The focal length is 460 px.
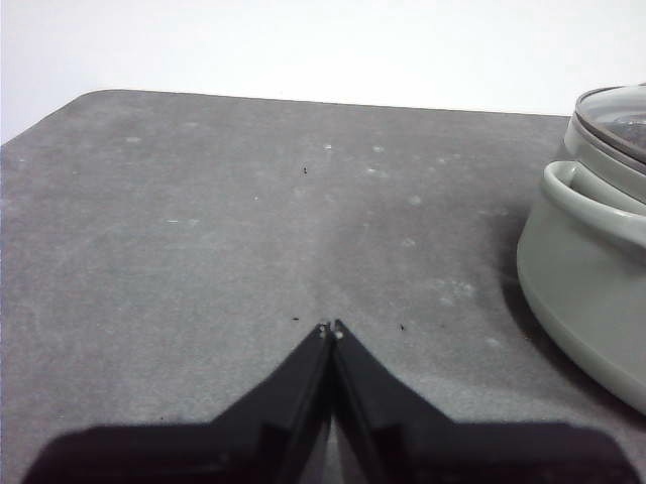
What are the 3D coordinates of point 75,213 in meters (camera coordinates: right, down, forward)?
(-0.221, -0.025, 0.398)

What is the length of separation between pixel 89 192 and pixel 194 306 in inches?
7.98

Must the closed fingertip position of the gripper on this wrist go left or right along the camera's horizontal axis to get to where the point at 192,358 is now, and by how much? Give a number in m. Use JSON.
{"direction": "left", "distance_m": 0.082}

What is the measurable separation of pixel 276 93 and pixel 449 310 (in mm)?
531

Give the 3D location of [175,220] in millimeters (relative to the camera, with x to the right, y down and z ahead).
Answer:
(-136, -20, 401)

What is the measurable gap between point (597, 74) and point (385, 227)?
56.7 centimetres

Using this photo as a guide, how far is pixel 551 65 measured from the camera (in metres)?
0.736

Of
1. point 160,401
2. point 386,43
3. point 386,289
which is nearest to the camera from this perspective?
point 160,401

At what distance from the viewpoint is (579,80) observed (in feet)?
2.470

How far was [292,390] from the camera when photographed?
89 millimetres

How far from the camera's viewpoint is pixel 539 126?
70.8 centimetres

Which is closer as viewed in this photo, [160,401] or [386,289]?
[160,401]

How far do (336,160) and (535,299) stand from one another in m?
0.308

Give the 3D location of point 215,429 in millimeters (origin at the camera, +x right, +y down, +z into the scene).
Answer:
(-14, 23, 57)

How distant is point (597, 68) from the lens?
74.1 centimetres

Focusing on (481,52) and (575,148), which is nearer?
(575,148)

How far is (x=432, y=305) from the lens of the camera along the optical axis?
32.8 centimetres

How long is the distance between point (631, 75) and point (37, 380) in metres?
0.892

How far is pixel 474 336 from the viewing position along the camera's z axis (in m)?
0.304

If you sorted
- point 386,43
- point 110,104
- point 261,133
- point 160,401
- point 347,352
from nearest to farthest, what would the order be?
1. point 347,352
2. point 160,401
3. point 261,133
4. point 110,104
5. point 386,43

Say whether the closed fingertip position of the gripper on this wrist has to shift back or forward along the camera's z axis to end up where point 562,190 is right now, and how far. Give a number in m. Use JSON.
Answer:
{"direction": "forward", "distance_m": 0.087}

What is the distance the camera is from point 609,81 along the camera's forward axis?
755mm

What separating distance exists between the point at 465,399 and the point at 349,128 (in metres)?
0.460

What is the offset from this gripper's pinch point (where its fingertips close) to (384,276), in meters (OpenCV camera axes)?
(0.041, 0.000, 0.220)

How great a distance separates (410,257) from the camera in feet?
1.243

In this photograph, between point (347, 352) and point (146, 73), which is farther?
point (146, 73)

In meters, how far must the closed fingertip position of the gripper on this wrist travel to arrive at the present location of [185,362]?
0.166
